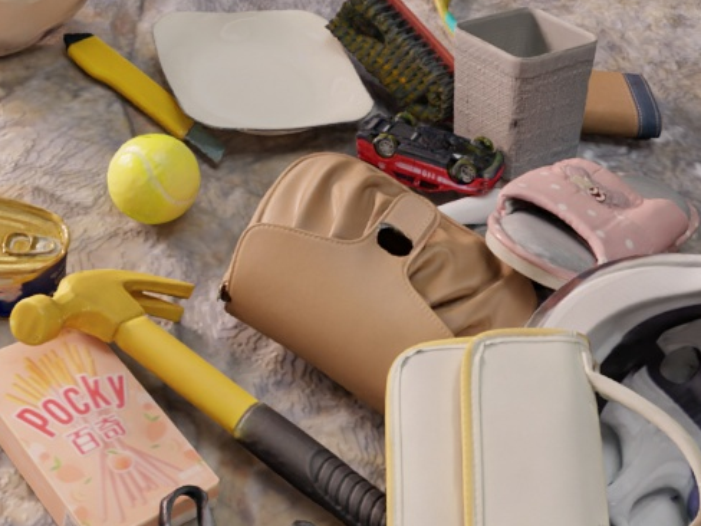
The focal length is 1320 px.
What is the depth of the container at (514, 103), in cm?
108.1
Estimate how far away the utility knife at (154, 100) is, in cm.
106.2
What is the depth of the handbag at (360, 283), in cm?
88.8
